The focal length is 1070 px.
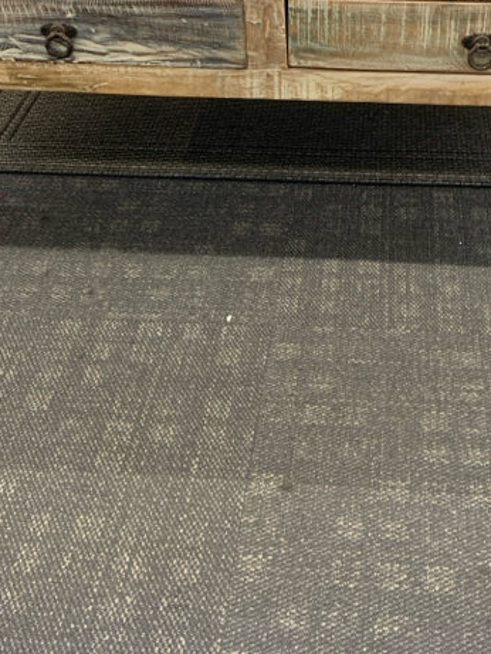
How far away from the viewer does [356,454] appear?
1.39m

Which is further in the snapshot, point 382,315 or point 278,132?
point 278,132

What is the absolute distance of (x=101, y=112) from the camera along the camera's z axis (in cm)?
211

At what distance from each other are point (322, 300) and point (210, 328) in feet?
0.59

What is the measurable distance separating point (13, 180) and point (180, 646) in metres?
1.03

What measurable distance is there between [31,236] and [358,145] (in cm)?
62

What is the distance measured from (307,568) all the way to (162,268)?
0.62 meters

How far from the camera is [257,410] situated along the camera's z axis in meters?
1.46

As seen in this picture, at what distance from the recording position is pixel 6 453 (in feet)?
4.70

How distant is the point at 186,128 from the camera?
6.71 feet

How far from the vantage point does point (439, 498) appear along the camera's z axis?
4.35 ft

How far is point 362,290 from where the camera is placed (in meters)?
1.65

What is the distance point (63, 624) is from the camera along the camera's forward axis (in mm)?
1226

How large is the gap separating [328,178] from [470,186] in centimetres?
25

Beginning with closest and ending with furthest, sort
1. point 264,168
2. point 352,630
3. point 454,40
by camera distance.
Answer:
point 352,630
point 454,40
point 264,168

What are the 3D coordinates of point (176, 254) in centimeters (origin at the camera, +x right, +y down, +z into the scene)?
(-11, -12, 174)

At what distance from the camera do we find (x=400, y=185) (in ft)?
6.11

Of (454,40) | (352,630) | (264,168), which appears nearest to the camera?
(352,630)

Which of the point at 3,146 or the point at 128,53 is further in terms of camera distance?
the point at 3,146

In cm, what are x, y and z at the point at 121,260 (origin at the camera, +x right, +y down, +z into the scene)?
(-20, -11, 174)

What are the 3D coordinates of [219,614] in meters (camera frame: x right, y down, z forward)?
(-0.03, 0.32, 1.22)

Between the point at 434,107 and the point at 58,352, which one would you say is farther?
the point at 434,107

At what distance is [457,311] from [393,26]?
43cm
